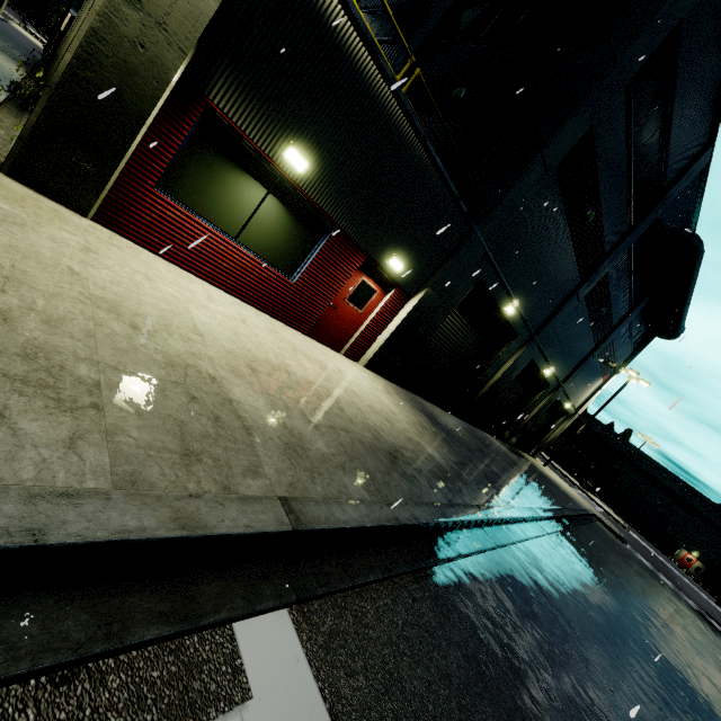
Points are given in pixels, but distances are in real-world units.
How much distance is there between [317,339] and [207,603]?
7628 mm

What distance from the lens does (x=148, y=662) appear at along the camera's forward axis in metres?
1.75

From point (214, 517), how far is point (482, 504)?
619 cm

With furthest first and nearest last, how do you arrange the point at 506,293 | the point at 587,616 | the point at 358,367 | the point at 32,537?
the point at 506,293 > the point at 358,367 > the point at 587,616 > the point at 32,537

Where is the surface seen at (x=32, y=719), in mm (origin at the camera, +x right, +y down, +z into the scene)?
(-1248, 1364, 1370)

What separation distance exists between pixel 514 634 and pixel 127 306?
19.4 ft

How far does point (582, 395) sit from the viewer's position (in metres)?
26.8

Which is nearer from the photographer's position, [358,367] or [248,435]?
[248,435]

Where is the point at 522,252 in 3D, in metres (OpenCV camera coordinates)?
(5.38, -3.58, 11.99)

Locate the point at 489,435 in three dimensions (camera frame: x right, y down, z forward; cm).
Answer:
(706, 410, 1973)

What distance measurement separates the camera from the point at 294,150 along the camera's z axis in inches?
246

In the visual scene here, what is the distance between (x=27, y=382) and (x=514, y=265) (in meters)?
12.7

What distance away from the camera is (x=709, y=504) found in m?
56.5

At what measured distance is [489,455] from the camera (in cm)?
1338

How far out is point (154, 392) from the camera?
303cm

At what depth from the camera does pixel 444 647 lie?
3314 millimetres

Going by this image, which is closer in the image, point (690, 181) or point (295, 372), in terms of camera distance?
point (295, 372)

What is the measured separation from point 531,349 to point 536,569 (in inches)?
444

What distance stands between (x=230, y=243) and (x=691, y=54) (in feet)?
48.1

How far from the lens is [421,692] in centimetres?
272

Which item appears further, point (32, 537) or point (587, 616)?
point (587, 616)

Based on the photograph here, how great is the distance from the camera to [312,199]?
711 centimetres

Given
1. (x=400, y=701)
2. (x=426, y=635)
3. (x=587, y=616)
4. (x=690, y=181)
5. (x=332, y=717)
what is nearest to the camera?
(x=332, y=717)
